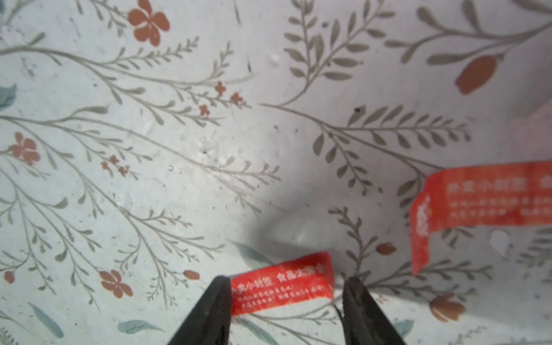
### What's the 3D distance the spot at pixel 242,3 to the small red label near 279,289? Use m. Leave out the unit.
0.105

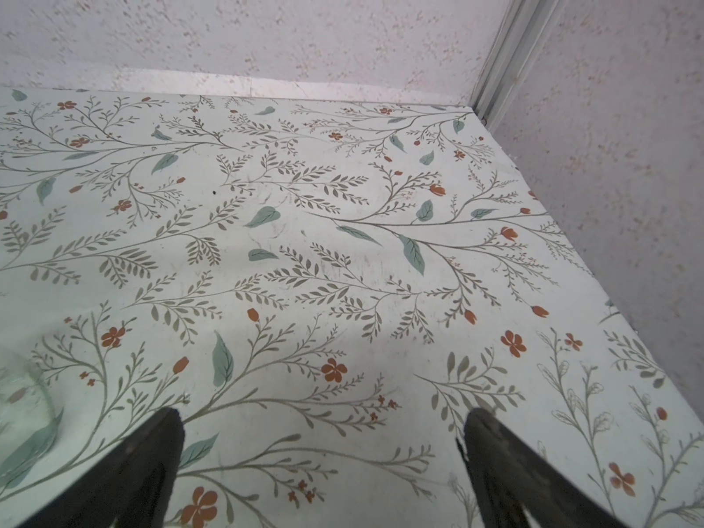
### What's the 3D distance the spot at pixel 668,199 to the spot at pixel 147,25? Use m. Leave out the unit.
0.561

